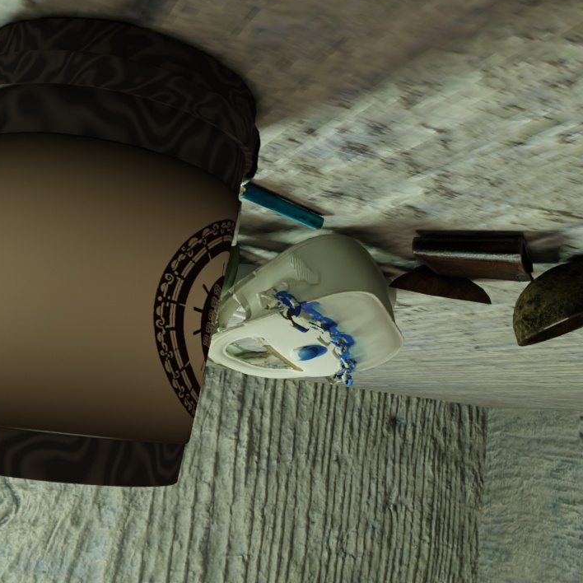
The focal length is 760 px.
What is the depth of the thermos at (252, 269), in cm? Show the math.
Edge pixels: (237, 274), (397, 293)
Real span across the view ≈ 18.4 cm
Span in pixels = √((397 − 237)² + (293 − 274)²) = 161 px
Depth = focal length × real span / span in pixels = 760 × 18.4 / 161 = 86.9 cm
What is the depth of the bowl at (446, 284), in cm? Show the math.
Edge pixels: (391, 282), (490, 300)
Real span across the view ≈ 11.0 cm
Span in pixels = √((490 − 391)² + (300 − 282)²) = 101 px
Depth = focal length × real span / span in pixels = 760 × 11.0 / 101 = 82.8 cm
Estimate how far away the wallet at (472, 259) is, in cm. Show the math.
Edge pixels: (413, 255), (529, 257)
Real span across the view ≈ 11.0 cm
Span in pixels = √((529 − 413)² + (257 − 255)²) = 116 px
Depth = focal length × real span / span in pixels = 760 × 11.0 / 116 = 72.1 cm
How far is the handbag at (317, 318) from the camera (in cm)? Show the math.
Edge pixels: (211, 337), (402, 337)
Real span across the view ≈ 19.7 cm
Span in pixels = 402 − 211 = 191 px
Depth = focal length × real span / span in pixels = 760 × 19.7 / 191 = 78.4 cm
